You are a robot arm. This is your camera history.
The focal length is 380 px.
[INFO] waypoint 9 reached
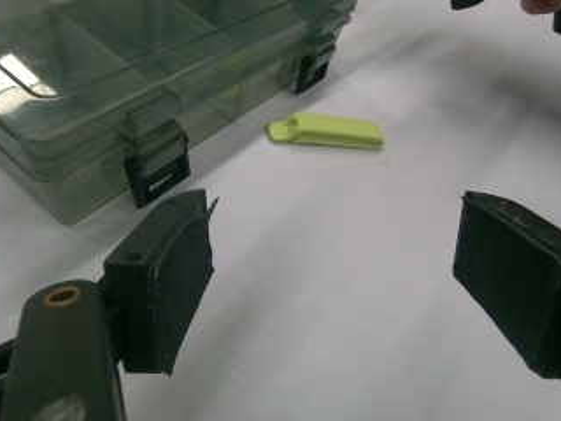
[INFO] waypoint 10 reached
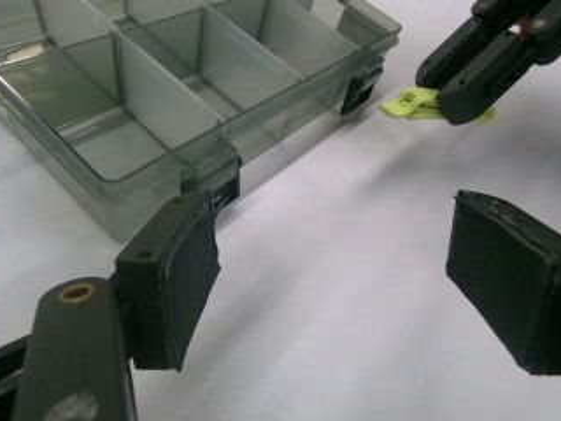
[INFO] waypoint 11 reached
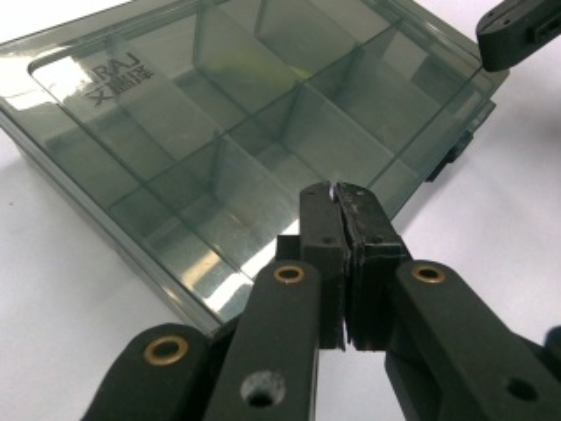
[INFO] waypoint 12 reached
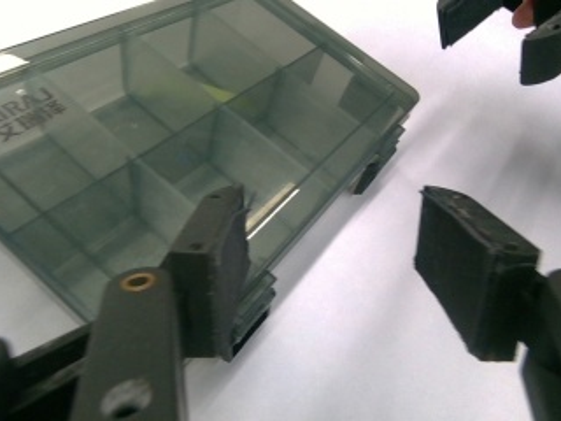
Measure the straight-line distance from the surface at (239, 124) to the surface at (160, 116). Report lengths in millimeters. 59
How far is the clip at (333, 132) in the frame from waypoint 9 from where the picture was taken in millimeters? 198
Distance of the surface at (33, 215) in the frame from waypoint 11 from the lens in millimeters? 151
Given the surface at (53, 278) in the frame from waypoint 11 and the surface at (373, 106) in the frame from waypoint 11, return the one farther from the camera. surface at (373, 106) in the frame from waypoint 11
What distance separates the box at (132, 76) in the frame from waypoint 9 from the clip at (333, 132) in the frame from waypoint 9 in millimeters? 103
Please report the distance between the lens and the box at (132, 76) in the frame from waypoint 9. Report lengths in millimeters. 133
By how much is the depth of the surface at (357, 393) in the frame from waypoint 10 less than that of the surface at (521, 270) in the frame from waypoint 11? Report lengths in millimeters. 57
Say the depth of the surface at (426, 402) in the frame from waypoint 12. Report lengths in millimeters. 165
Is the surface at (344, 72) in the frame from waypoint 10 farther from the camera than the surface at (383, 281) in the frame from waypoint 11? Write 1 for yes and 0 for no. 1
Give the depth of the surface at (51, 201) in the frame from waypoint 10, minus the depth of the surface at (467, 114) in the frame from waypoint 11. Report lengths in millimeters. -27
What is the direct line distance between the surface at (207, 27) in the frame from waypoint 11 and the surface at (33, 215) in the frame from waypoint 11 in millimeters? 114
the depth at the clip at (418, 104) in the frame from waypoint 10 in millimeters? 167
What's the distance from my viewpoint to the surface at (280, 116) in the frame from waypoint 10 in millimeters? 172
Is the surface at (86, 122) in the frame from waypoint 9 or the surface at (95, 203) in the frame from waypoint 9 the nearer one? surface at (86, 122) in the frame from waypoint 9
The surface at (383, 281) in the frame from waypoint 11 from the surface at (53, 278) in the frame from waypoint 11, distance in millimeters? 123
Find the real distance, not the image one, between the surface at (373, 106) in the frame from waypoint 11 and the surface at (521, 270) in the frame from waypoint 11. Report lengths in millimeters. 117
